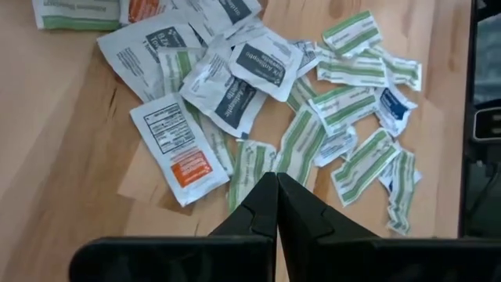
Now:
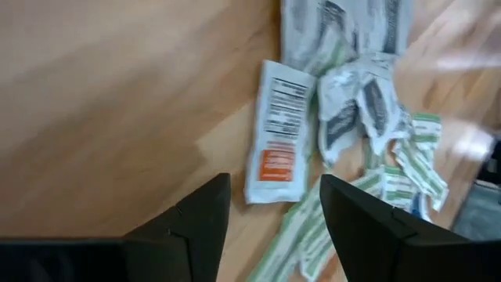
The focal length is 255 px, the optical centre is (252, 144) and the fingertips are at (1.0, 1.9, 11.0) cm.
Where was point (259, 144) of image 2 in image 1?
[164, 165]
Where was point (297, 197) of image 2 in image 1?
[226, 178]
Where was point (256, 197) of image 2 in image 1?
[189, 198]
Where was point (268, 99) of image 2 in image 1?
[149, 133]
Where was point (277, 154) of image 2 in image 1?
[186, 161]
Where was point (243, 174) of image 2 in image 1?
[169, 190]
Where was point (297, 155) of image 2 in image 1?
[205, 150]
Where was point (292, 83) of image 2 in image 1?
[161, 109]
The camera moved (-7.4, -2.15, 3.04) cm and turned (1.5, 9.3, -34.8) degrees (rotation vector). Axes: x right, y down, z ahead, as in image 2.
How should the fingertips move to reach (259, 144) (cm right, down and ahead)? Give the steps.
Same point in image 1: (164, 165)
Lens distortion: small
Corrected for the turn = (164, 165) rotated by (-1.5, -9.3, 34.8) degrees = (119, 102)
Shift in x = 119 − 259 = -140 px
Pixels from centre = 119 − 252 = -133 px
Depth = (focal length × move right − pixels from centre × move ahead) ÷ shift = (255 × (-7.4) − (-133) × 3.04) ÷ (-140) = (-1887 − (-404.32)) ÷ (-140) = -1482.68 ÷ (-140) = 10.6 cm
Right of the camera = (x − centre x) × depth ÷ focal length = (259 − 252) × 10.6 ÷ 255 = 0.3 cm
Down from the camera = (y − centre y) × depth ÷ focal length = (144 − 144) × 10.6 ÷ 255 = 0.0 cm
Offset = (right, down, depth) − fingertips = (0.3, 0.0, 10.6) − (1.0, 1.9, 11.0) = (-0.7, -1.9, -0.4) cm
Would closing now pinch that exact spot? no
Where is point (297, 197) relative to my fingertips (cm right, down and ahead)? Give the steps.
Same point in image 1: (226, 178)
Lens distortion: small
Corrected for the turn = (226, 178) rotated by (-1.5, -9.3, 34.8) degrees = (168, 151)
Shift in x = 168 − 297 = -129 px
Pixels from centre = 168 − 252 = -84 px
Depth = (focal length × move right − pixels from centre × move ahead) ÷ shift = (255 × (-7.4) − (-84) × 3.04) ÷ (-129) = (-1887 − (-255.36)) ÷ (-129) = -1631.64 ÷ (-129) = 12.6 cm
Right of the camera = (x − centre x) × depth ÷ focal length = (297 − 252) × 12.6 ÷ 255 = 2.2 cm
Down from the camera = (y − centre y) × depth ÷ focal length = (197 − 144) × 12.6 ÷ 255 = 2.6 cm
Offset = (right, down, depth) − fingertips = (2.2, 2.6, 12.6) − (1.0, 1.9, 11.0) = (1.2, 0.7, 1.6) cm
Would closing now pinch that exact spot? maybe
